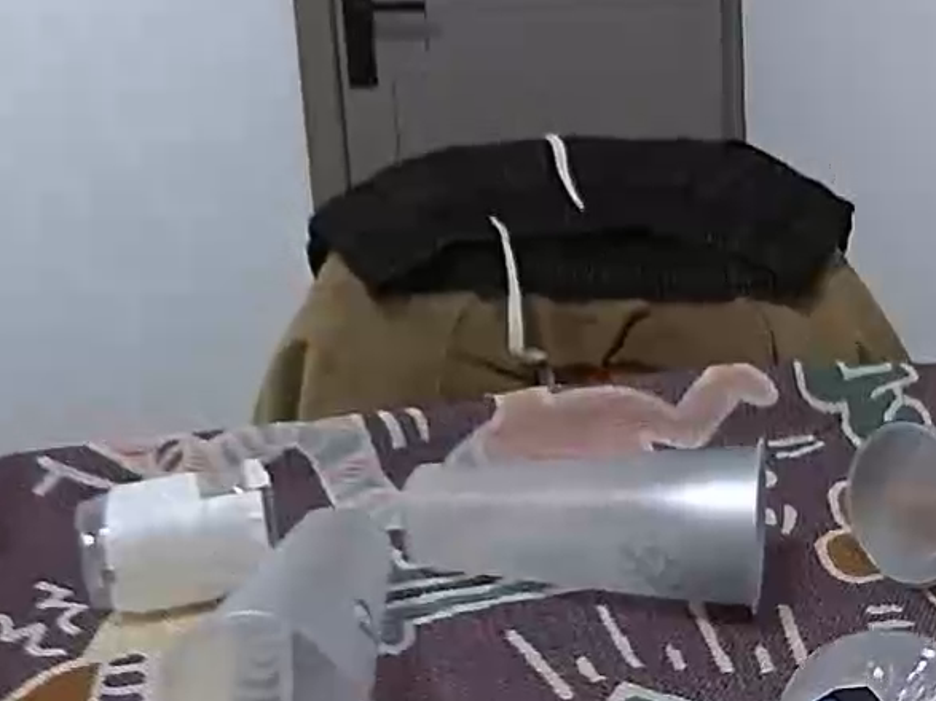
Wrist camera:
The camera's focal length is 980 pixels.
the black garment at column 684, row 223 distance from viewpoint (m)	0.828
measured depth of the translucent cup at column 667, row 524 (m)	0.447
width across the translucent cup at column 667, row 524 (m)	0.065
